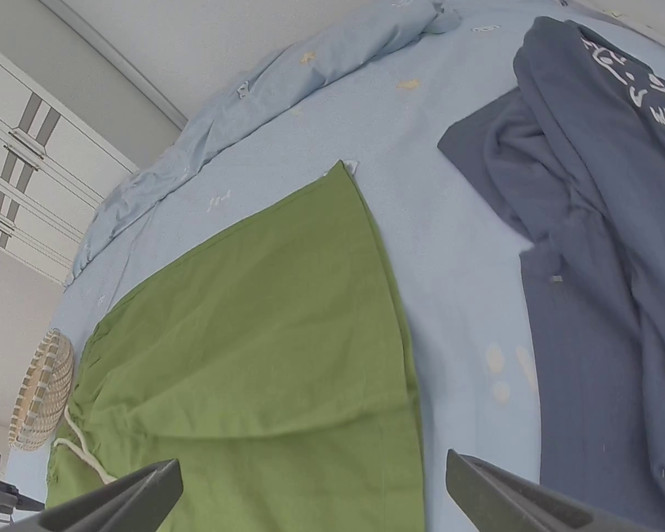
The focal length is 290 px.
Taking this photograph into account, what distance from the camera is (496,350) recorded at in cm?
14.0

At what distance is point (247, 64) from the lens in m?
1.325

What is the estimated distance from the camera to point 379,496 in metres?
0.113

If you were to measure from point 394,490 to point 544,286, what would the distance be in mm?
138

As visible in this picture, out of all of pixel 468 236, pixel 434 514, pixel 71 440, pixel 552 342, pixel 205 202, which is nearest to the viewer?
pixel 434 514

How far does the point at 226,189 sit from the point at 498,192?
1.280 ft

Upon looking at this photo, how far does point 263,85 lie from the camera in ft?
1.891

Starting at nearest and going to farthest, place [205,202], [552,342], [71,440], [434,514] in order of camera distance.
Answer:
1. [434,514]
2. [552,342]
3. [71,440]
4. [205,202]

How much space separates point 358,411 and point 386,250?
0.125m

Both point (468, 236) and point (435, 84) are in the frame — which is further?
point (435, 84)

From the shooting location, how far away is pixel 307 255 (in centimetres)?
23.9

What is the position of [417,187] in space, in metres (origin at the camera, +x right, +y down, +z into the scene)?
(0.073, -0.069, 0.244)

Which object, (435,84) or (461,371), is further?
(435,84)

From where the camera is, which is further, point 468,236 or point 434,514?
point 468,236

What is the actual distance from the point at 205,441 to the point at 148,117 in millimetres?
1736

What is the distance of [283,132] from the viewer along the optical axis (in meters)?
0.476

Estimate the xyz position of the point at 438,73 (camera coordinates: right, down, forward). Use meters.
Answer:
(0.147, -0.270, 0.358)

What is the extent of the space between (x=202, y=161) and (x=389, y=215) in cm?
53.7

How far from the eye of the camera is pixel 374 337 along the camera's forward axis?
0.152 meters

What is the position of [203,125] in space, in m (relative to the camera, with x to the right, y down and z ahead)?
(-0.313, -0.366, 0.659)

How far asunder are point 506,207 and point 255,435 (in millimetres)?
223

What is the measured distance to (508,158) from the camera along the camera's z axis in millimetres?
204

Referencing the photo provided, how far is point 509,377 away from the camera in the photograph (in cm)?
12.8
